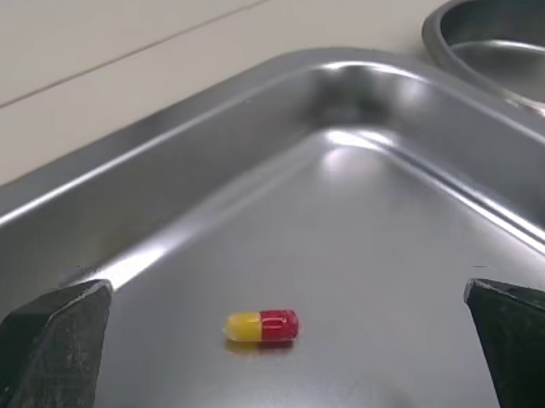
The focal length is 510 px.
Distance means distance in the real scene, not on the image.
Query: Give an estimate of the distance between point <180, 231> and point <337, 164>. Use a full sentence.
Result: The direct distance between point <180, 231> and point <337, 164> works out to 2.5 in.
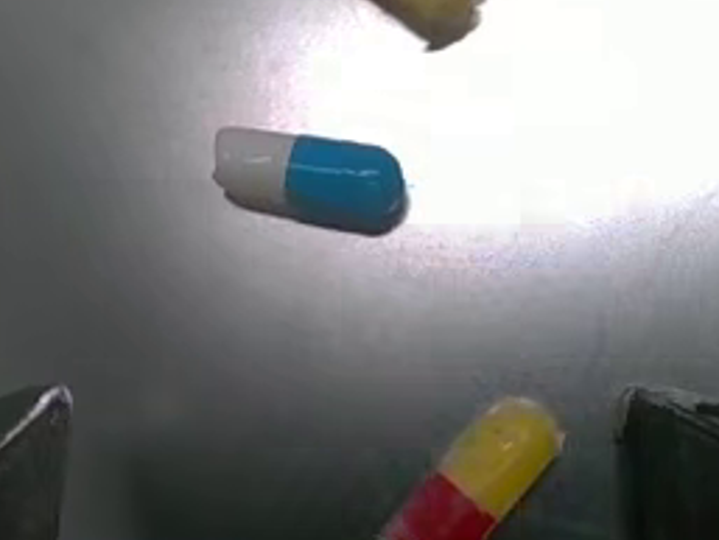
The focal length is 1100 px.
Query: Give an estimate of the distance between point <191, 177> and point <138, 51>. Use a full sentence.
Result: The direct distance between point <191, 177> and point <138, 51> works out to 0.6 in.
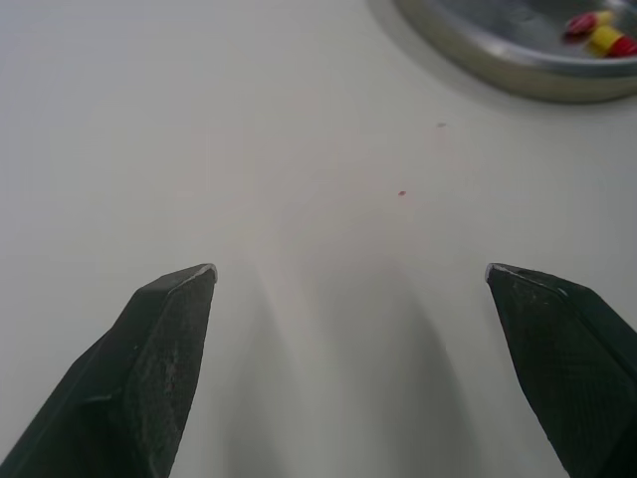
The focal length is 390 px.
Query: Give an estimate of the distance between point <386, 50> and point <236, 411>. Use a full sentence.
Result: The direct distance between point <386, 50> and point <236, 411> works out to 6.4 in.
